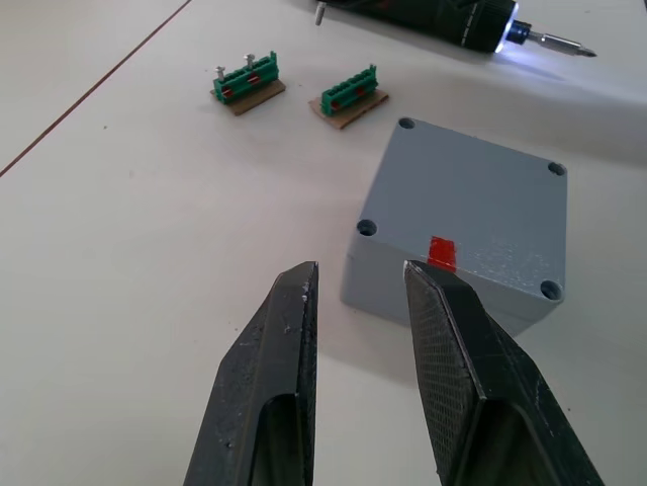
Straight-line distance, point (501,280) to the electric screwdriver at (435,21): 9.8 inches.
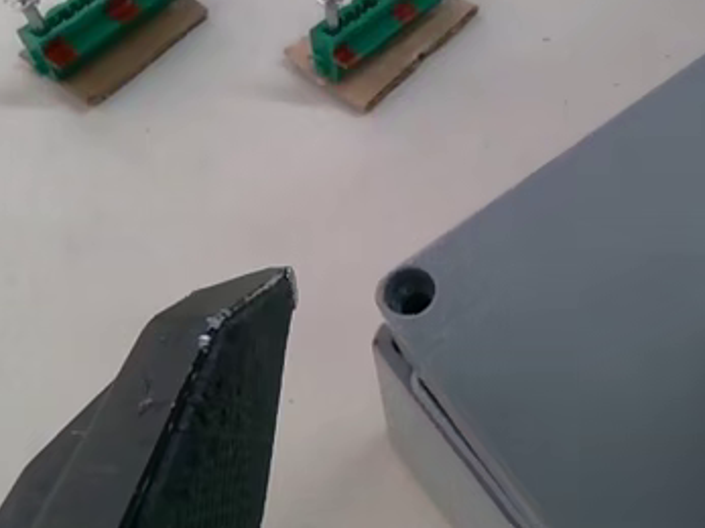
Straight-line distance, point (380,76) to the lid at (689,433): 5.5 inches.
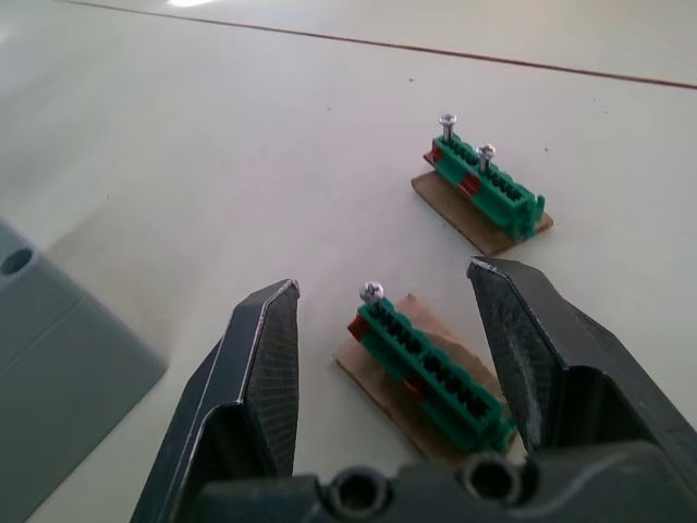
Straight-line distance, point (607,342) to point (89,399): 5.0 inches.
